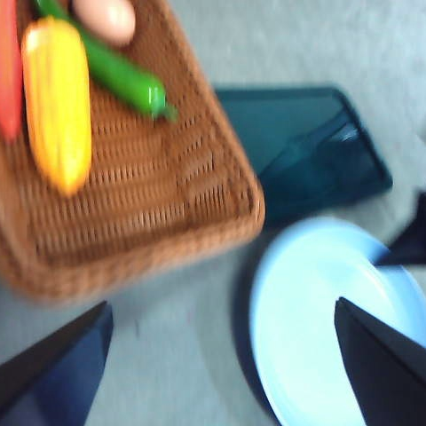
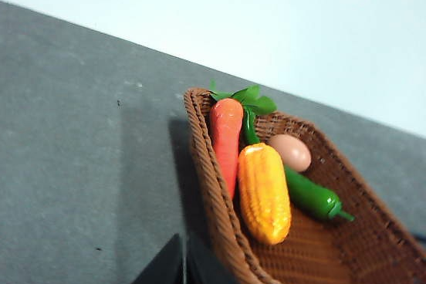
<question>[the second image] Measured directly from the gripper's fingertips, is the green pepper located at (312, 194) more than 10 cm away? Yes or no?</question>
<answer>Yes.</answer>
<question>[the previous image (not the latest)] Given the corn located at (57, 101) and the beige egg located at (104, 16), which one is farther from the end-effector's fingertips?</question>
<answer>The beige egg.</answer>
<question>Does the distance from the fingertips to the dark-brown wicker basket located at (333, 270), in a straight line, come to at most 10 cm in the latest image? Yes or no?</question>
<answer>No.</answer>
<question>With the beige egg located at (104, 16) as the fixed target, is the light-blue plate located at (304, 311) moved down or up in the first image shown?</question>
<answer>Up.</answer>
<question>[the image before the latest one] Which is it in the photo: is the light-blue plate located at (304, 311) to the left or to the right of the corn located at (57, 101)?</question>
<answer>Right.</answer>
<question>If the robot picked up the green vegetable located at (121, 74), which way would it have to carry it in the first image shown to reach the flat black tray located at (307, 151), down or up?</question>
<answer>Down.</answer>
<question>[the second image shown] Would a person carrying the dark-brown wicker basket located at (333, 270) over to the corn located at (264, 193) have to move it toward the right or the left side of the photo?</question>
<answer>Left.</answer>
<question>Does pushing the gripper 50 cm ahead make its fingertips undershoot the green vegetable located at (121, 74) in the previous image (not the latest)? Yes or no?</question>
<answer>No.</answer>
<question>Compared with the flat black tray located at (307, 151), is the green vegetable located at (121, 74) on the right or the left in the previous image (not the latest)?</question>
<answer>Left.</answer>
